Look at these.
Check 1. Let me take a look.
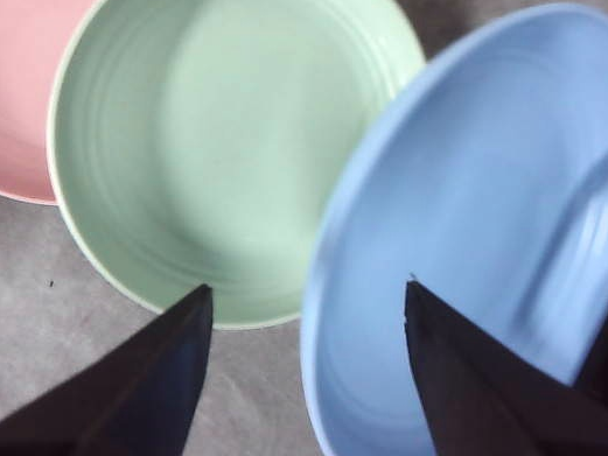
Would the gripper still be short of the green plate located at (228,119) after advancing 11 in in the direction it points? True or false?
false
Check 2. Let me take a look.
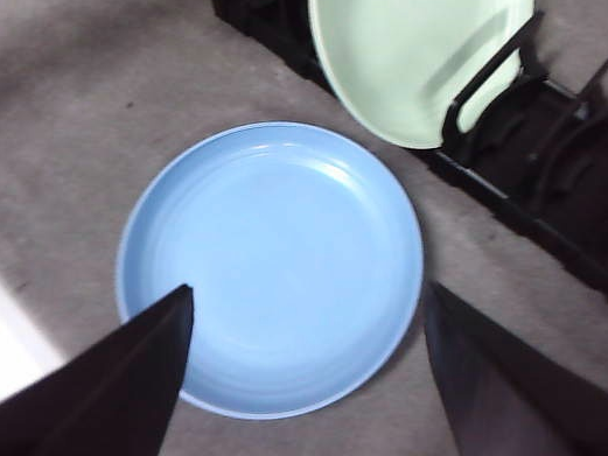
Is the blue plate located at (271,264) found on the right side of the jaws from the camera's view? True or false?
false
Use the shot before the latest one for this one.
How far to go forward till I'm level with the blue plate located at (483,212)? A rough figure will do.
4 in or so.
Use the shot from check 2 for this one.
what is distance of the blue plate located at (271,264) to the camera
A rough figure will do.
That's 14 in.
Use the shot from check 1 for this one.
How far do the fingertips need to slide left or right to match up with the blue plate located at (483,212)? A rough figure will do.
3 in right, roughly.
